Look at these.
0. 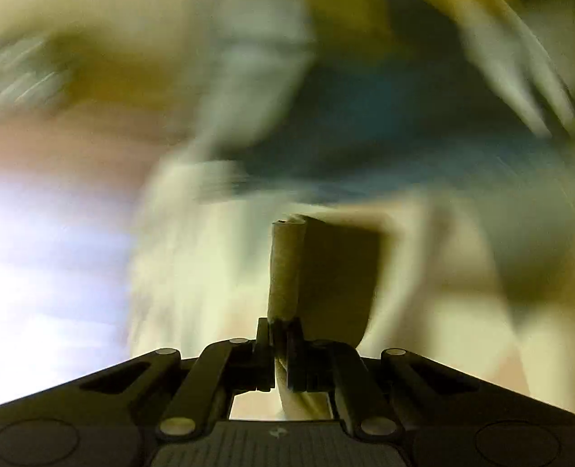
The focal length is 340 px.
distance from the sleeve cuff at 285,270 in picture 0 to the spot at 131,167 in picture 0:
1.75 m
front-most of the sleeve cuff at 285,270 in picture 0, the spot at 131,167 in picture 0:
the sleeve cuff at 285,270 in picture 0
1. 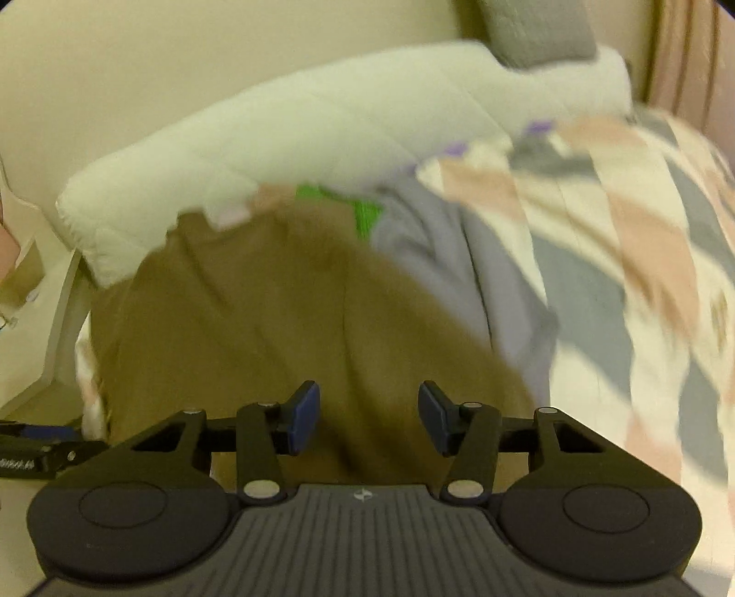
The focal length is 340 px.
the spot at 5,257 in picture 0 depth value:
1.25 m
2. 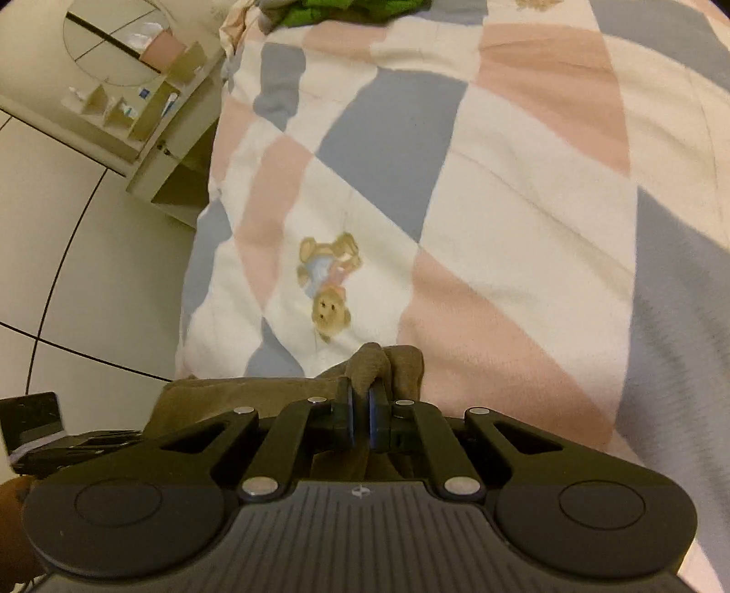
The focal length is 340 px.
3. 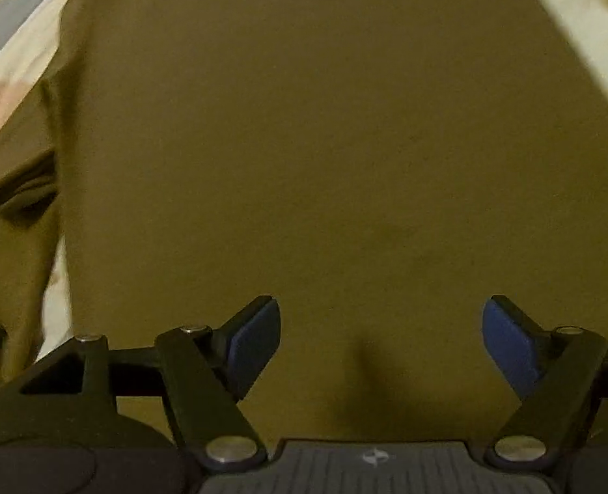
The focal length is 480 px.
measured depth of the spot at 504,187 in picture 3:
0.21 m
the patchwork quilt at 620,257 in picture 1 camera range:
0.29 m
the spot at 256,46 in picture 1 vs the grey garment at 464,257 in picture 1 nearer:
the grey garment at 464,257 in picture 1
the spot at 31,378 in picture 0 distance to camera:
1.24 m
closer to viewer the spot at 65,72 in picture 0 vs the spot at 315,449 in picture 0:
the spot at 315,449 in picture 0
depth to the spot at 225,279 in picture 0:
0.42 m
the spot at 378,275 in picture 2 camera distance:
0.19 m
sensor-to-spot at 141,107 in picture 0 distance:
1.65 m
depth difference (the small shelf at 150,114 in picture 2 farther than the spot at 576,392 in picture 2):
0.85 m
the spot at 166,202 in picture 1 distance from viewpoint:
0.42 m
